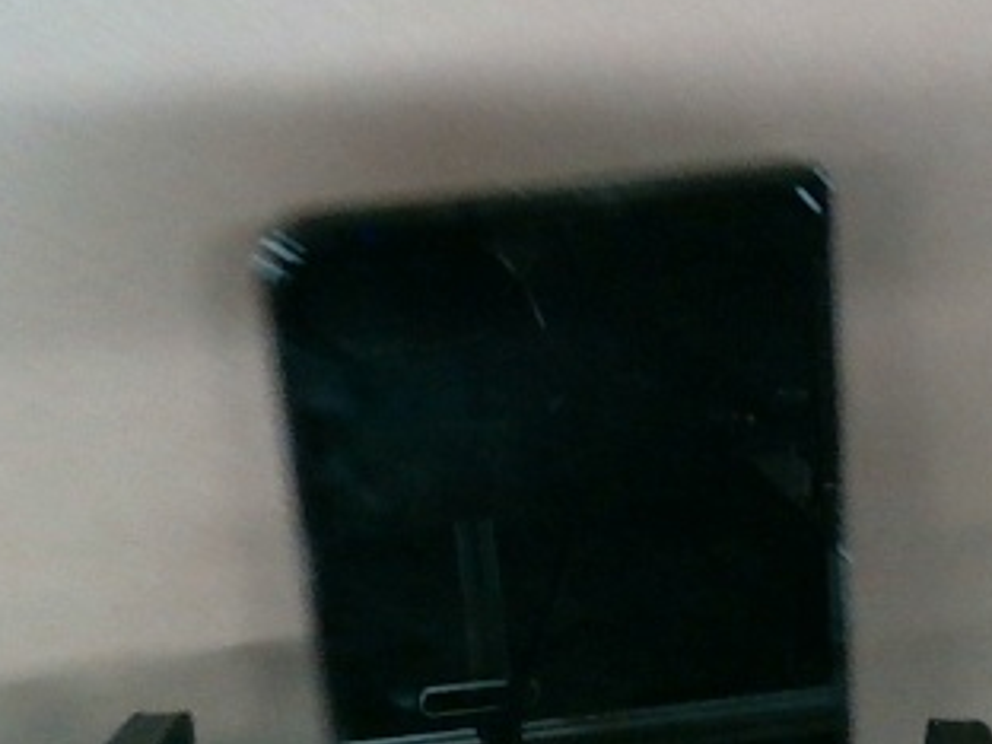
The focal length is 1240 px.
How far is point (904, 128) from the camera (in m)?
0.169
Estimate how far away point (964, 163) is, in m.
0.172
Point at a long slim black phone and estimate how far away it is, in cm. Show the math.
Location: (561, 395)
Endpoints: (316, 616), (840, 597)
Size in pixels = √((840 - 316)² + (616 - 597)²) = 524 px
Actual size ≈ 6.4 cm
Distance from the camera = focal length · actual size / size in pixels = 1240 · 6.4 / 524 = 15.1 cm
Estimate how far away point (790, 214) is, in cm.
14.3
